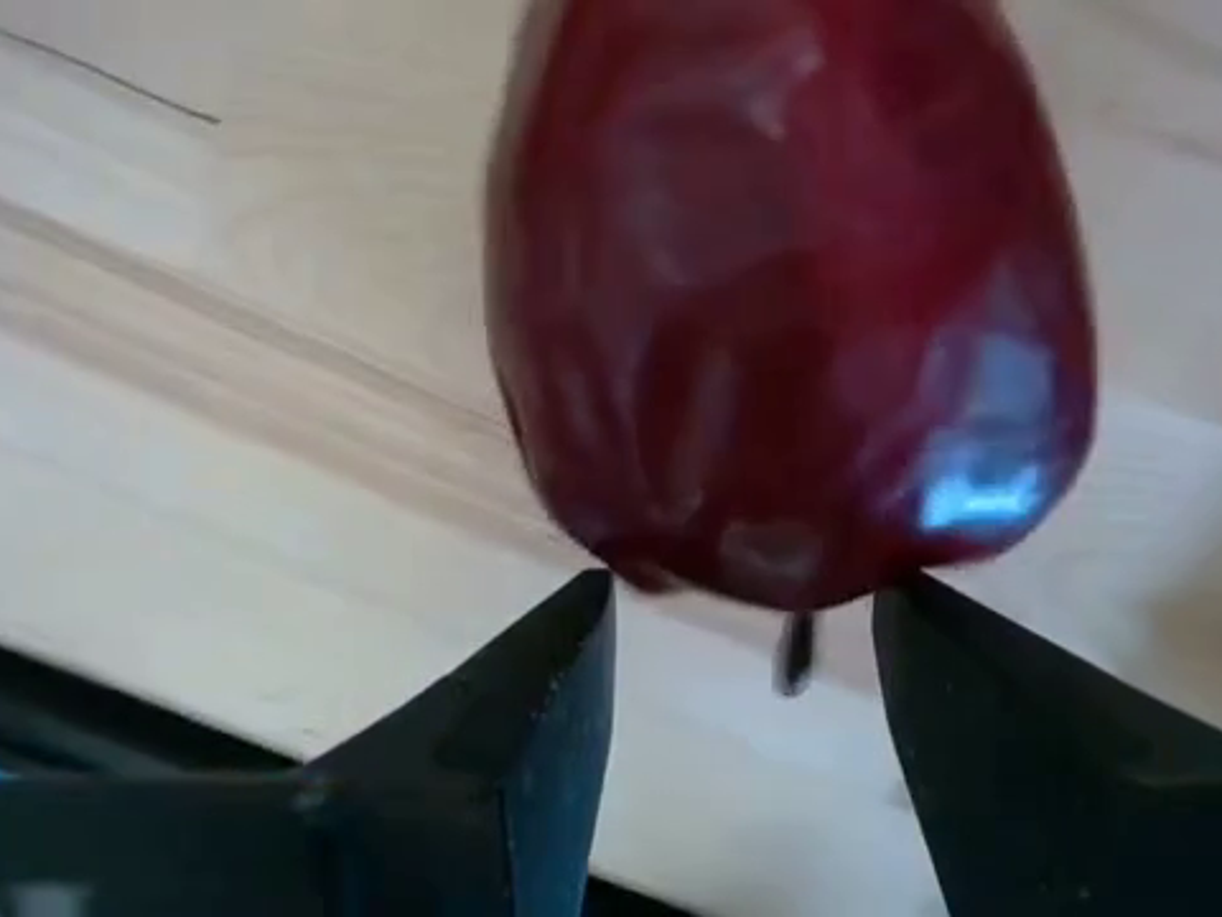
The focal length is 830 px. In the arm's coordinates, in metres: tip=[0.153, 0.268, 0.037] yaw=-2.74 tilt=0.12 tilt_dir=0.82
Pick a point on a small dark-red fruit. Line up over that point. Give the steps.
Small dark-red fruit: at (795, 304)
Going straight down, the gripper lands at: (745, 598)
Gap right in the image ~ 0.004 m
Gap up in the image ~ 0.041 m
Image right, in the arm's axes = (cos(yaw), sin(yaw)) = (cos(-2.74), sin(-2.74)) = (-0.920, -0.391)
Image up, in the arm's axes = (-sin(yaw), cos(yaw)) = (0.391, -0.920)
Move = gap right * image right + gap up * image up = 0.004 * (-0.920, -0.391) + 0.041 * (0.391, -0.920) = (0.012, -0.039) m
Target = tip + move = (0.153, 0.268) + (0.012, -0.039) = (0.165, 0.229) m
Distance to move = sqrt(0.012**2 + (-0.039)**2) = 0.041 m
Lined up before the move (within 0.02 m)? 0.041 >= 0.02, so no
